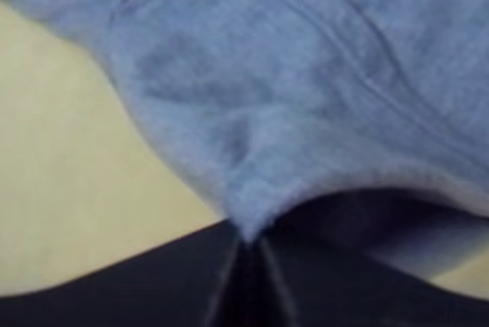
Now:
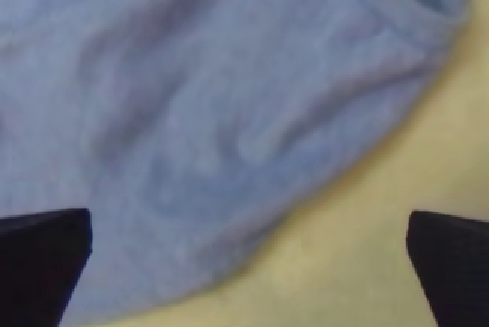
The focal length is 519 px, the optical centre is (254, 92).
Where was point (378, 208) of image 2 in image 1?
out of view
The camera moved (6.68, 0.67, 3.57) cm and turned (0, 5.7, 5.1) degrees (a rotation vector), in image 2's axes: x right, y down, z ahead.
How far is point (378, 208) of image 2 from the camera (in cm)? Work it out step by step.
Match in image 1: out of view, so can't triangulate
Depth ~ 20.4 cm
